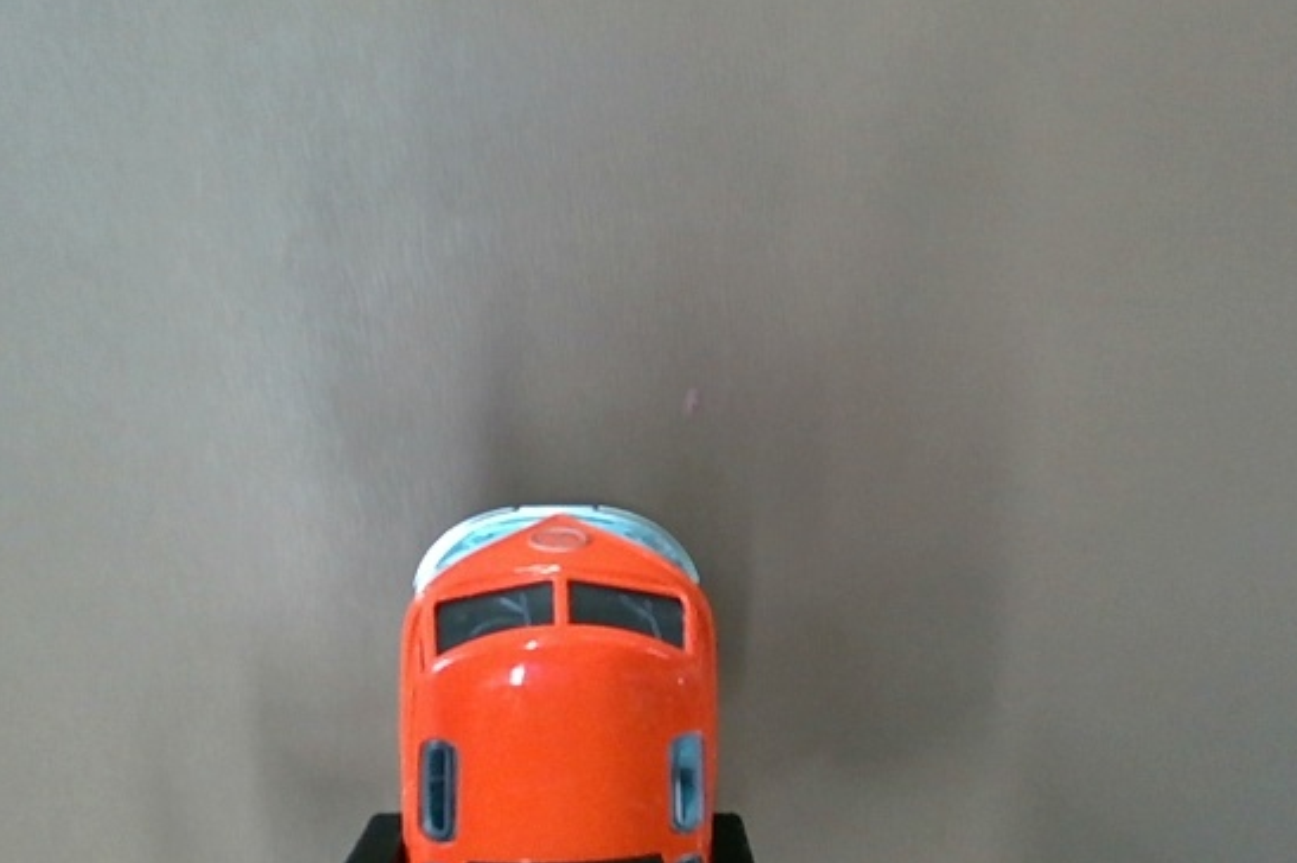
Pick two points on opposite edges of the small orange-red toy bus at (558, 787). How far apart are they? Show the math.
Real size ≈ 4.5 cm
Edges: (404, 789), (712, 787)
Size in the image = √((712 − 404)² + (789 − 787)²) = 308 px
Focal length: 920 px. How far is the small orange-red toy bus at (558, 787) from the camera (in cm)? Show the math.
Distance from the camera = focal length × real size ÷ size in the image = 920 × 4.5 ÷ 308 = 13.4 cm
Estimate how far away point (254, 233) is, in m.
0.156
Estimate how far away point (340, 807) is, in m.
0.172
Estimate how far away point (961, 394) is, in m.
0.173
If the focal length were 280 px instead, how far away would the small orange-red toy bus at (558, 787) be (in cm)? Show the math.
Distance from the camera = focal length × real size ÷ size in the image = 280 × 4.5 ÷ 308 = 4.1 cm
